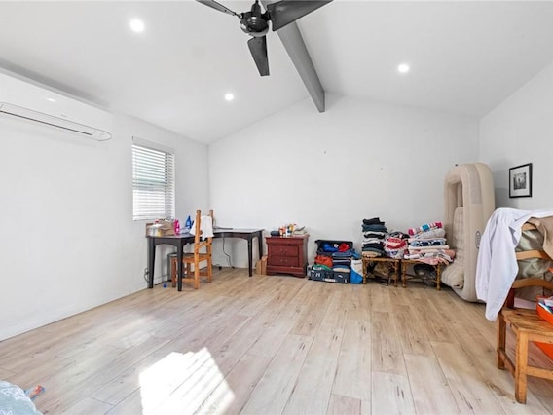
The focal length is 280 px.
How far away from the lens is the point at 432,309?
3.20 m

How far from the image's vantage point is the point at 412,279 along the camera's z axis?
4.36 m

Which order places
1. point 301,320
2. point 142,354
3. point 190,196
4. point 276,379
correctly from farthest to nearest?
point 190,196 → point 301,320 → point 142,354 → point 276,379

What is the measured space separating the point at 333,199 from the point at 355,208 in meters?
0.42

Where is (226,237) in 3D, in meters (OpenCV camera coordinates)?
(-0.89, 0.52, 4.90)

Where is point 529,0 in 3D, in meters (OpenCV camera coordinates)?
(1.79, -1.47, 2.02)

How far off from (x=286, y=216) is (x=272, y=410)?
3.73m

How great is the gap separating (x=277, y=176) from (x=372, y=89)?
2.12 m

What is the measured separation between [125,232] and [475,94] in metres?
4.90

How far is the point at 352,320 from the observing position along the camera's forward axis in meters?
2.89

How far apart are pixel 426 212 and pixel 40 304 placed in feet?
17.0

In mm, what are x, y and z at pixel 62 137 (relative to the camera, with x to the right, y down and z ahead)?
(-2320, -756, 2987)

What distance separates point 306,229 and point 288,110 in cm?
222

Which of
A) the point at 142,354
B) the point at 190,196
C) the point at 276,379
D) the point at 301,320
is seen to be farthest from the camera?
the point at 190,196

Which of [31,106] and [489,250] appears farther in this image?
[31,106]

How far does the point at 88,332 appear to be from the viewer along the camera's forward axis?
2632 mm

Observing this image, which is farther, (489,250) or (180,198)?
(180,198)

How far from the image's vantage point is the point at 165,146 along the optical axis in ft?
14.9

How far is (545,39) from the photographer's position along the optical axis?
2332mm

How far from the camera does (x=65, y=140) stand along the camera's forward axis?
302 centimetres

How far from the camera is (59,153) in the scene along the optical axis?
296cm

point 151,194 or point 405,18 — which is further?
point 151,194

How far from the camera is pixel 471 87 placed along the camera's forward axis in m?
3.42
